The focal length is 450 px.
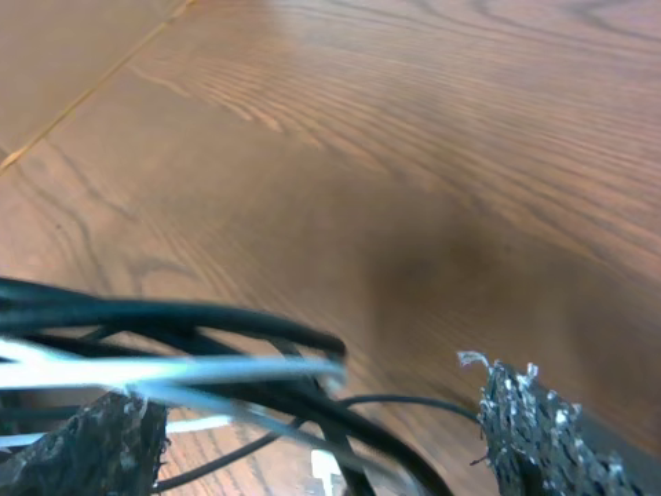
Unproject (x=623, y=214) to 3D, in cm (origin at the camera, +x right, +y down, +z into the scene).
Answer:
(19.7, -2.3, 30.5)

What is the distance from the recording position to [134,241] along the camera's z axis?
0.500 metres

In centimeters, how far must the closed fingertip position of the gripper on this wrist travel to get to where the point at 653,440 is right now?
22.9

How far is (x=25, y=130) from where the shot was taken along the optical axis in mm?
770

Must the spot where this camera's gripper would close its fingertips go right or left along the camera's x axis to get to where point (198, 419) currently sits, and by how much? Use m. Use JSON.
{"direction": "left", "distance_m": 0.098}

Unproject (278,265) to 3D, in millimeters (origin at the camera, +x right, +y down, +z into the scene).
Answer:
(-46, 15, 397)

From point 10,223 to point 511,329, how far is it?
2.282 ft

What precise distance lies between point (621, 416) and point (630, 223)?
127mm

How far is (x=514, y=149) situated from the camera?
0.370 metres

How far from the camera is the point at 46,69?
749mm

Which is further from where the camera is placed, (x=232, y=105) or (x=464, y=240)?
(x=232, y=105)

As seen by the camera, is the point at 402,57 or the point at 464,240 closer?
the point at 464,240

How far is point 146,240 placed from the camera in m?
0.492

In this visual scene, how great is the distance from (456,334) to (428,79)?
279 mm

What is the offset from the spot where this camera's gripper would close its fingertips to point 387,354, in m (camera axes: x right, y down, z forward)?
(0.043, 0.040, 0.218)

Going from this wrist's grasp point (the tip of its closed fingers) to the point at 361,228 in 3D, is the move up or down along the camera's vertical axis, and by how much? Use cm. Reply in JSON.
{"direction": "up", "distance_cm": 5.1}

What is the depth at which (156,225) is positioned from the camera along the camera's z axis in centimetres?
50.0

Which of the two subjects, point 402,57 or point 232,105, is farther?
point 232,105

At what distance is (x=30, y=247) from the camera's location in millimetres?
582

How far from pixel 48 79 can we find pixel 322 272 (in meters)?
0.698

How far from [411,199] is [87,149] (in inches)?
21.60

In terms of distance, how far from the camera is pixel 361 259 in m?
0.367

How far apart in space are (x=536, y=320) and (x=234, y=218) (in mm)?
293

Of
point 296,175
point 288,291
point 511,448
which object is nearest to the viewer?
point 511,448

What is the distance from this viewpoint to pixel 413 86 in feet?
1.517

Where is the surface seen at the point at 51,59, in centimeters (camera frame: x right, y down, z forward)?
(-48.4, -32.6, 74.9)

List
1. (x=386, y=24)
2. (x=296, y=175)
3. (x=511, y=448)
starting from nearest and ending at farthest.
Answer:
(x=511, y=448), (x=296, y=175), (x=386, y=24)
